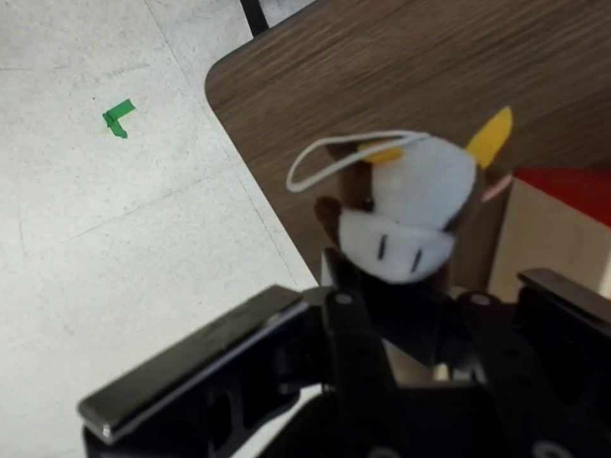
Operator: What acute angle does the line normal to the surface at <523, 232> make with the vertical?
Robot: 89°
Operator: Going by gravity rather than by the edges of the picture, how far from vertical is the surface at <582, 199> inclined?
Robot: 5°
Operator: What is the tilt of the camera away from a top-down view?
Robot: 24°
